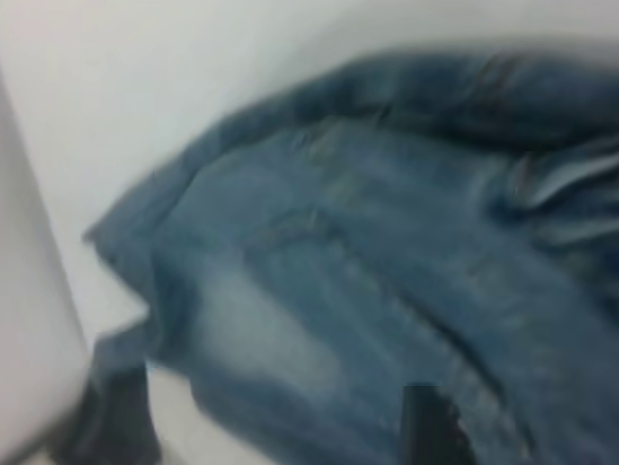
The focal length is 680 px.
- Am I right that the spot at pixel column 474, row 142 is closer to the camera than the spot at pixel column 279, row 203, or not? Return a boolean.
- true
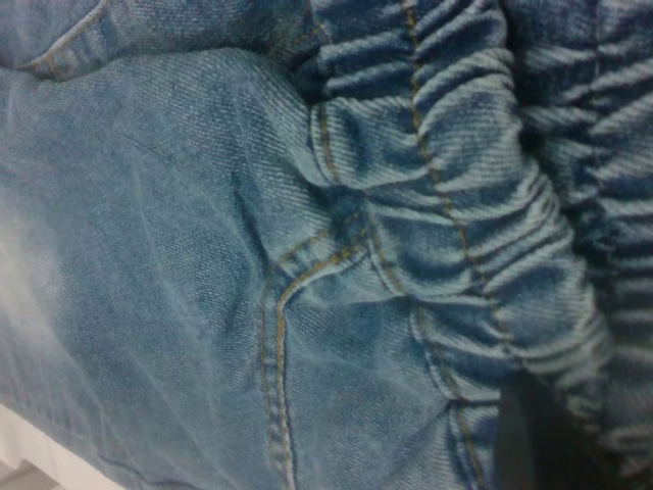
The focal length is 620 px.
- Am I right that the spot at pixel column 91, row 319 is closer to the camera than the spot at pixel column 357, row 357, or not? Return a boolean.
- false
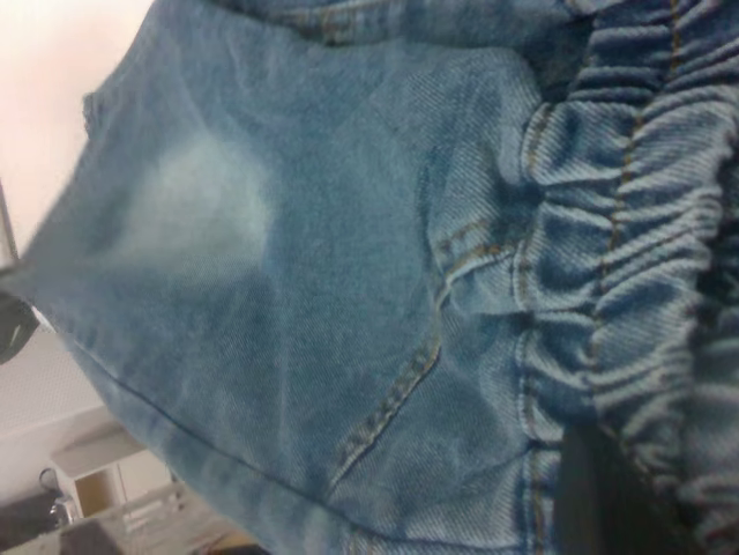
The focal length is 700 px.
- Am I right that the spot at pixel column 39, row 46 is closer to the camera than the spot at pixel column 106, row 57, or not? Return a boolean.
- false
